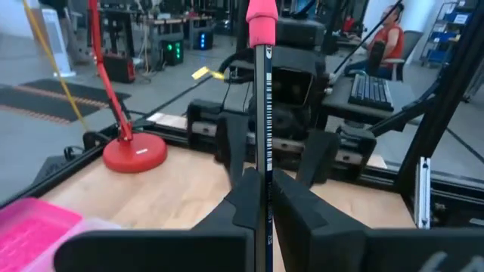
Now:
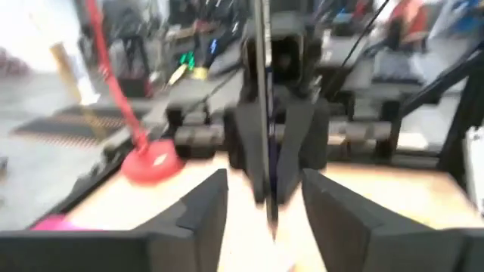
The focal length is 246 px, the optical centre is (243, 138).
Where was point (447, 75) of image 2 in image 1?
[409, 109]
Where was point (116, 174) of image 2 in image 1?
[96, 160]
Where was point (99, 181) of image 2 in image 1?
[77, 167]
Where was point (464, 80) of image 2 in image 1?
[422, 115]
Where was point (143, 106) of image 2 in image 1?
[123, 90]
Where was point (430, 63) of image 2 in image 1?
[401, 92]
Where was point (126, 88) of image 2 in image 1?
[109, 70]
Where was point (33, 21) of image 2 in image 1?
out of view
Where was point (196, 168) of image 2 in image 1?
[179, 164]
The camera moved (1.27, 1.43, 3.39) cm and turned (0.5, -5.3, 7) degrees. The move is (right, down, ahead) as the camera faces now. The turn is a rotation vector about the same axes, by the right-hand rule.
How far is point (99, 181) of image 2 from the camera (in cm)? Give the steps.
In image 1: (77, 167)
Lens distortion: small
Corrected for the turn = (77, 167) rotated by (-0.5, 5.3, -7) degrees = (113, 185)
Disparity in x = 113 - 99 = 14 px
Pixels from centre = 113 - 243 = -130 px
Depth = (focal length * move right - pixels from centre * move ahead) / disparity = (246 * 1.27 - (-130) * 3.39) / 14 = (312.42 - (-440.7)) / 14 = 753.12 / 14 = 53.8 cm
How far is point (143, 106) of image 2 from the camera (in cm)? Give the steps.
In image 1: (123, 90)
Lens distortion: small
Corrected for the turn = (123, 90) rotated by (-0.5, 5.3, -7) degrees = (146, 107)
Disparity in x = 146 - 143 = 3 px, too small to triangulate
Depth by eye ~ 361.0 cm
